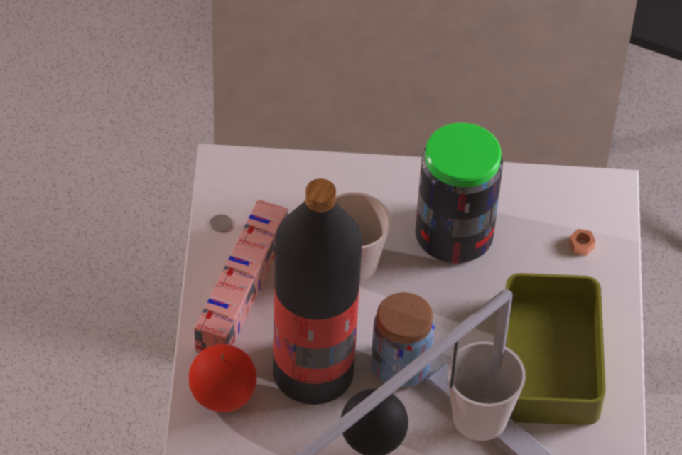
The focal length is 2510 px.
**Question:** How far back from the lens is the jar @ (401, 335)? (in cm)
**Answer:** 262 centimeters

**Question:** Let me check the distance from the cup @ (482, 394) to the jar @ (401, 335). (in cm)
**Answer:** 10 centimeters

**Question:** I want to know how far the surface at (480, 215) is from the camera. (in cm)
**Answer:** 274 centimeters

